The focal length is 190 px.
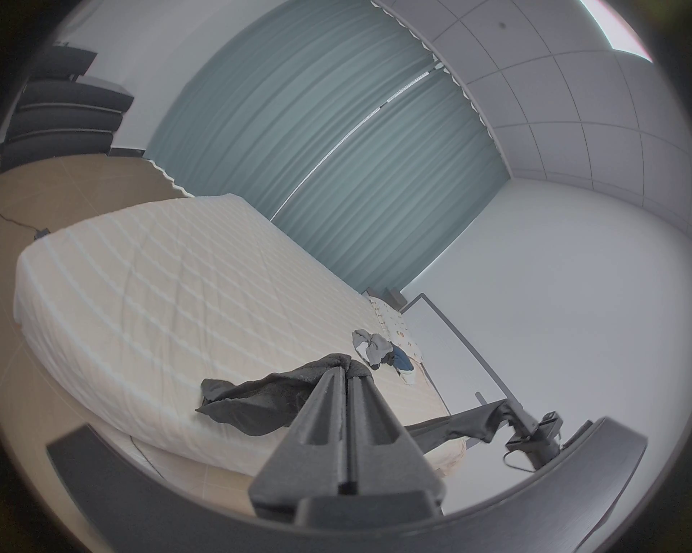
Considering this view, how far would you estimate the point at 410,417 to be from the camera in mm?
746

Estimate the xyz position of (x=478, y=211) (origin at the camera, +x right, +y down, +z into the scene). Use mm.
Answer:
(1708, -817, 2000)

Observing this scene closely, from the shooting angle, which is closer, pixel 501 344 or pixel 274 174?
pixel 501 344

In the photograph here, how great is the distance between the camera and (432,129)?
150.6 cm

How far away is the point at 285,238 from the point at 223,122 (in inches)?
51.04

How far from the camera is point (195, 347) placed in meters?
0.335

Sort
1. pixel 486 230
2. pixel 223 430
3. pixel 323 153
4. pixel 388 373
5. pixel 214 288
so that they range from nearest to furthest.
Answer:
1. pixel 223 430
2. pixel 214 288
3. pixel 388 373
4. pixel 323 153
5. pixel 486 230

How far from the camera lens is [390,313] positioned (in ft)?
5.636

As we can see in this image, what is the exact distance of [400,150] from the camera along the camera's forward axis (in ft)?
5.176

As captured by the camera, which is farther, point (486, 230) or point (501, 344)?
point (486, 230)

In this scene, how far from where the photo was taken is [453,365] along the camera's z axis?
4.108 feet

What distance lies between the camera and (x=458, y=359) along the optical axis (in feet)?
4.108

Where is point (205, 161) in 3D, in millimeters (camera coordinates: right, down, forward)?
(-1320, -1083, 1334)

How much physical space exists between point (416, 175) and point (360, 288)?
4.557 ft

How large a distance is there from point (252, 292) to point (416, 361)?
55.42 inches

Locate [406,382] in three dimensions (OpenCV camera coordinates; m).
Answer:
(0.376, 0.658, 1.017)

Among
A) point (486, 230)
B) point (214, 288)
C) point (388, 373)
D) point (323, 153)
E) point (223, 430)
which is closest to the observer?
point (223, 430)

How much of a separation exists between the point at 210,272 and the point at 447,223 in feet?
7.576

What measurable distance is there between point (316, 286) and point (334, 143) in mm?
1306

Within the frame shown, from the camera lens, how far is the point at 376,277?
7.138 ft

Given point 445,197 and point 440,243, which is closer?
point 445,197

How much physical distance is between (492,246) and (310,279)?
1.840 meters

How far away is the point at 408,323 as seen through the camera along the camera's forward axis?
1875 millimetres
